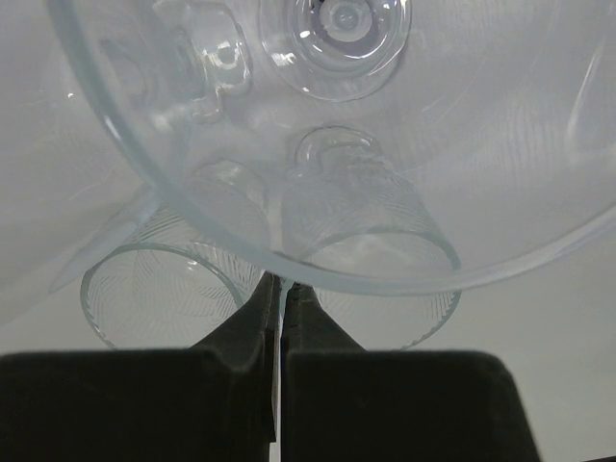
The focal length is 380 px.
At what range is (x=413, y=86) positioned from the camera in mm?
222

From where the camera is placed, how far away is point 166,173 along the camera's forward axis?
229 millimetres

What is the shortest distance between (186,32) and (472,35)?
16.1cm

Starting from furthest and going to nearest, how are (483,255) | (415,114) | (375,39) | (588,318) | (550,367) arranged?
(550,367) > (588,318) > (483,255) > (415,114) > (375,39)

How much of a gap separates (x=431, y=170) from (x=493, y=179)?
0.142ft

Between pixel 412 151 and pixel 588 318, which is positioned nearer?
pixel 412 151

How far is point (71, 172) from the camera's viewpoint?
24.5 centimetres

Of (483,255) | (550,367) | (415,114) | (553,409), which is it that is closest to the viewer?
(415,114)

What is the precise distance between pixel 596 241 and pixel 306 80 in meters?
0.229

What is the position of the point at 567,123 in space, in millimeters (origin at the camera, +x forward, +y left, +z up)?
(234, -162, 70)

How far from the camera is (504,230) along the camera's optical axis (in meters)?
0.268

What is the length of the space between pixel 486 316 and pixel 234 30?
27.0 centimetres

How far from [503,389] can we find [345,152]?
0.687 feet

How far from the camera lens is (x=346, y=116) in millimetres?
229

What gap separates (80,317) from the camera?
0.996ft

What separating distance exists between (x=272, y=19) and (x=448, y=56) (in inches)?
3.99

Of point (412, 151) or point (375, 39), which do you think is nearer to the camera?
point (375, 39)

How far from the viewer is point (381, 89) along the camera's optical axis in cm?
22.2

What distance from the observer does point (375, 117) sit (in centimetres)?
22.9

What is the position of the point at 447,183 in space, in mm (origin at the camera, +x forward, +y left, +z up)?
(252, -91, 35)

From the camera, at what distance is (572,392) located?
33.8 cm

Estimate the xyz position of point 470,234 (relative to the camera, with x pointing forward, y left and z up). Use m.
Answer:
(0.268, -0.114, 0.001)

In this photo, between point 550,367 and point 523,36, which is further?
point 550,367
